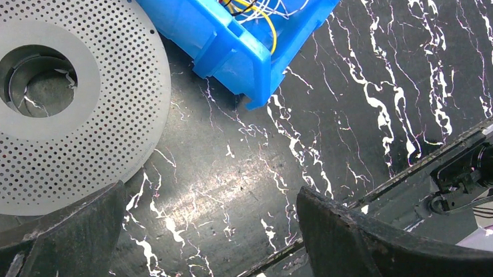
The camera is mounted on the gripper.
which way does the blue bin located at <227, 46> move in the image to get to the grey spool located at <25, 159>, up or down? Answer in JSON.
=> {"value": "down"}
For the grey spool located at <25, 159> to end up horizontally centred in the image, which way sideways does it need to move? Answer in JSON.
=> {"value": "right"}
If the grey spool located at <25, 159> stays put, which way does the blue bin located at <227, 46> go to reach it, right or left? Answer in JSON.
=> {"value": "left"}
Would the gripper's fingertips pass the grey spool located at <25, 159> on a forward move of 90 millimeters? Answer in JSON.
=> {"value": true}
